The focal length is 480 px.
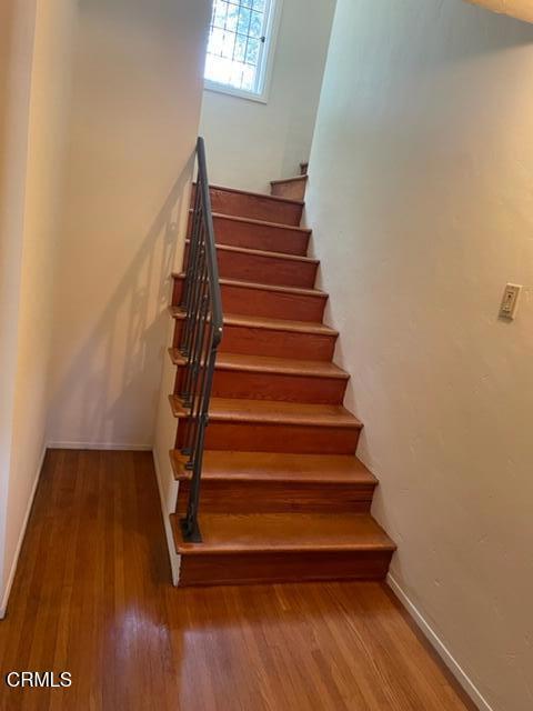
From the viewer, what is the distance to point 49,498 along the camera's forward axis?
2.33 m

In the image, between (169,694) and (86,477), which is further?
(86,477)

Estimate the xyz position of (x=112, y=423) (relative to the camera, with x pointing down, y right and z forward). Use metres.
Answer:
(0.41, -0.92, 2.88)

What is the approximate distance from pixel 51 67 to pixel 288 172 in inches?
121

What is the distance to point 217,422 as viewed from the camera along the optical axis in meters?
2.27

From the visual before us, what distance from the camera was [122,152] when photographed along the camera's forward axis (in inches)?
101

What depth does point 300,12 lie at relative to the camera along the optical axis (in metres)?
4.20

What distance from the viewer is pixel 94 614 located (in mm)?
1707

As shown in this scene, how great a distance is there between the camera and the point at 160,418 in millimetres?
2812

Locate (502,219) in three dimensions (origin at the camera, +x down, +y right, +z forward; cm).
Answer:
(-47, 82, 167)

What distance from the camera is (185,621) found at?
5.79 feet

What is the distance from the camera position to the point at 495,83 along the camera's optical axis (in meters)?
1.75

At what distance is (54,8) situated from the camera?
5.22ft

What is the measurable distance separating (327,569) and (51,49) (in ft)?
7.33

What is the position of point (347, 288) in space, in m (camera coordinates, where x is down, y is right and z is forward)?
(-0.39, 0.47, 2.79)

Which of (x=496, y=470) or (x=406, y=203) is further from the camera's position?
(x=406, y=203)

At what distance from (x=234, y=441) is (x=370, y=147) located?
1773 mm

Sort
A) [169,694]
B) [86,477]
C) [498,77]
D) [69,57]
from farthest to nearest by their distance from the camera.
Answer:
[86,477] > [69,57] > [498,77] > [169,694]

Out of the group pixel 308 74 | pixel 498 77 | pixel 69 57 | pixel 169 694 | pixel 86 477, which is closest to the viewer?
pixel 169 694

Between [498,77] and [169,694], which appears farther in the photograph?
[498,77]

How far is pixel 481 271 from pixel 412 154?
82cm

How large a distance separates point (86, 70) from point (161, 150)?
19.8 inches

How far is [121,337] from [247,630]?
5.54 feet
